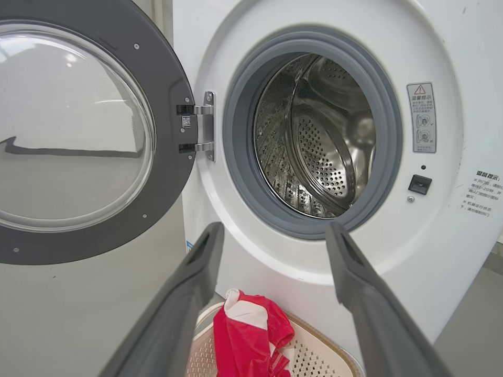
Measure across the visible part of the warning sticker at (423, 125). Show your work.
Real span ~ 8.3 cm
Endpoints: (419, 83), (426, 152)
Span in the image = sqrt((426 - 419)**2 + (152 - 83)**2) = 69 px
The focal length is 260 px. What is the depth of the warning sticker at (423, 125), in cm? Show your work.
Depth = focal length * real span / span in the image = 260 * 8.3 / 69 = 31.3 cm
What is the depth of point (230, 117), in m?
0.510
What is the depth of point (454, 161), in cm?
29.5
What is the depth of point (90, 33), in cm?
36.8
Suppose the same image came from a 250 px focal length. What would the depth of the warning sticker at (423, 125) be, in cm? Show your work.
Depth = focal length * real span / span in the image = 250 * 8.3 / 69 = 30.1 cm
